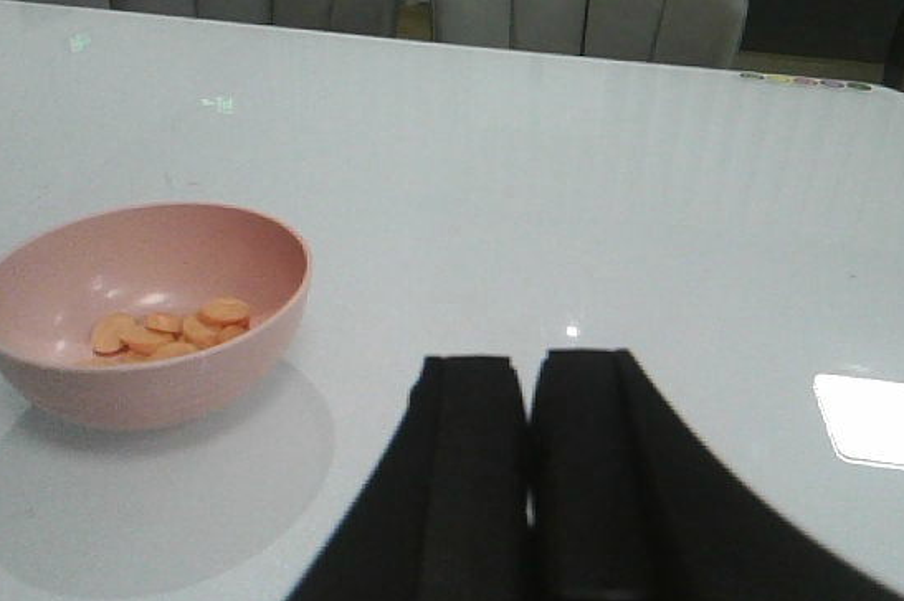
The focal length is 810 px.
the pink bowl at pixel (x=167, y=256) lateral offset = Left: 0.177 meters
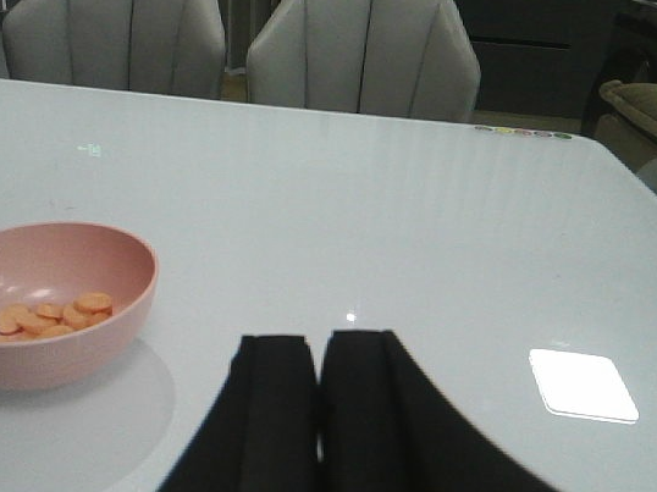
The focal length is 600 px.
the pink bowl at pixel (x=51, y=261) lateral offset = Left: 0.177 meters
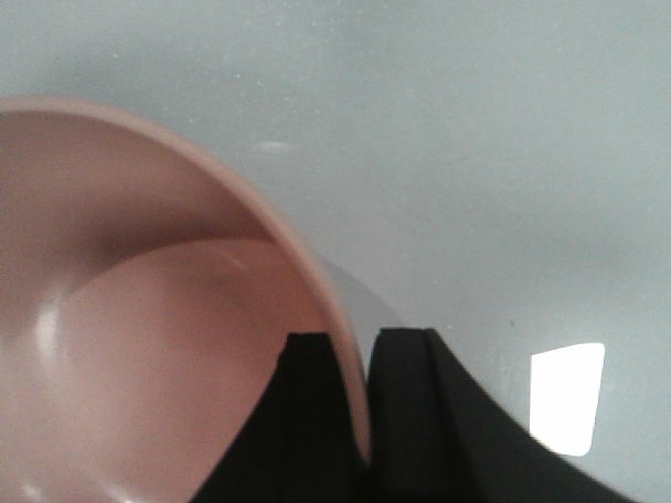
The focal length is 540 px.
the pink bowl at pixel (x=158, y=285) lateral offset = Left: 0.058 meters
